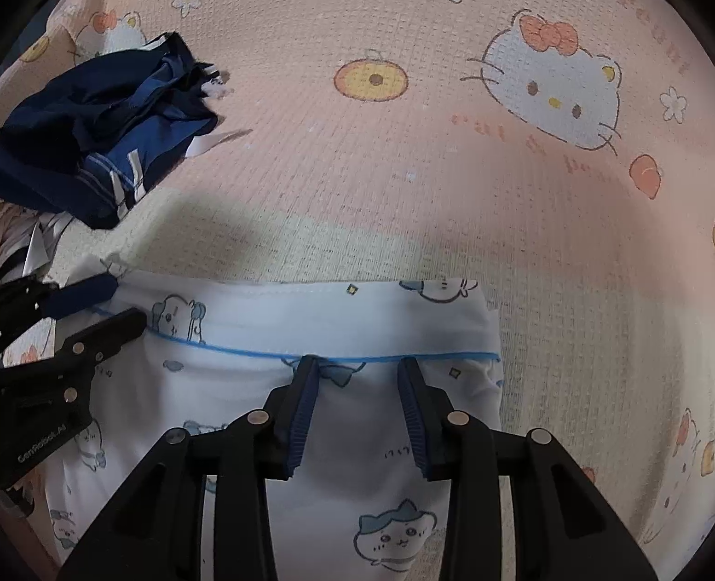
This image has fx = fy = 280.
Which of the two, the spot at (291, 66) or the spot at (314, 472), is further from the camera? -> The spot at (291, 66).
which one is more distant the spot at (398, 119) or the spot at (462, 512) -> The spot at (398, 119).
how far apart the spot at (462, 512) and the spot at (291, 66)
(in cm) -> 32.2 centimeters.
